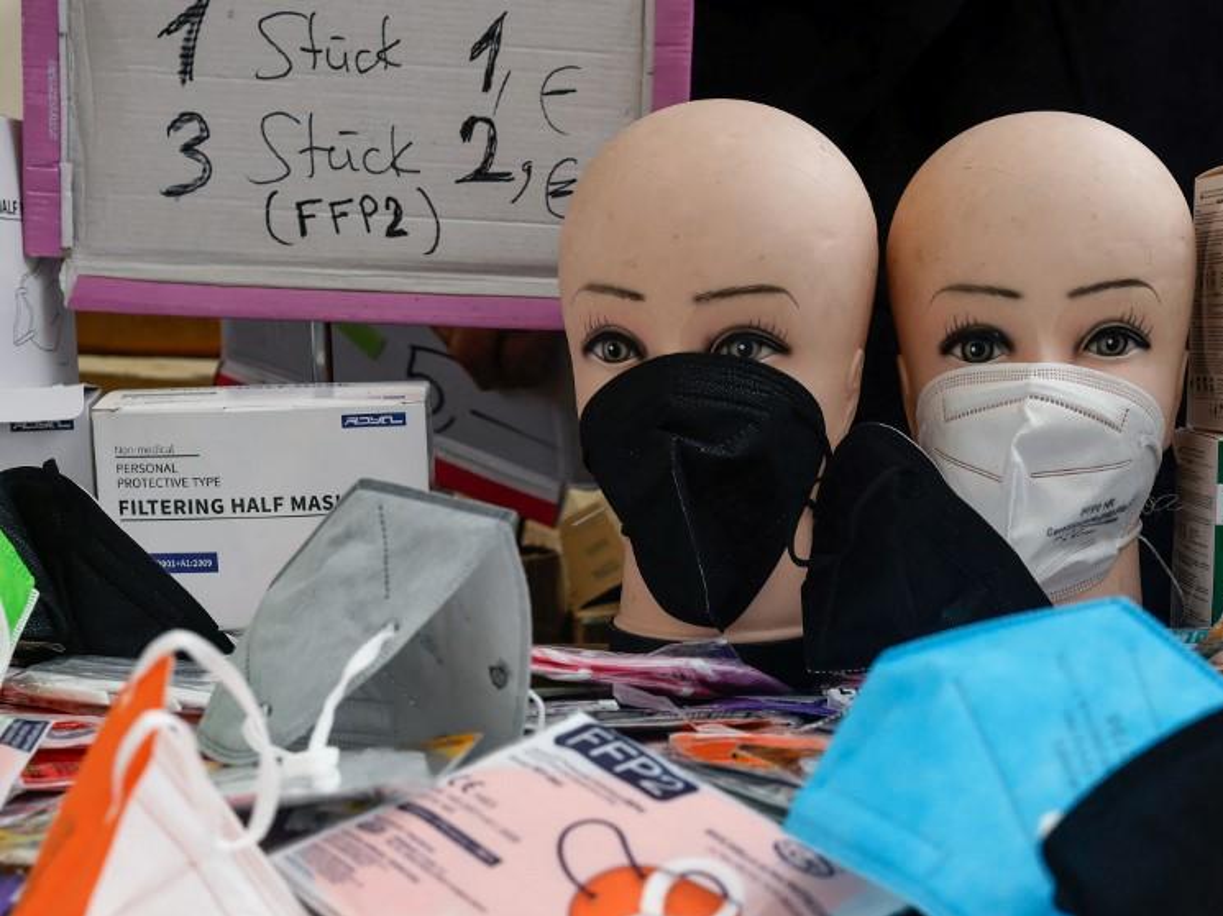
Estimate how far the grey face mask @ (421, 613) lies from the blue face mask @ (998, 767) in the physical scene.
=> Approximately 20.4 cm.
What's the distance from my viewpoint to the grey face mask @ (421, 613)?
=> Approximately 82.7 cm.
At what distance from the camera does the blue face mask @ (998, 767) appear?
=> Approximately 74.8 cm.
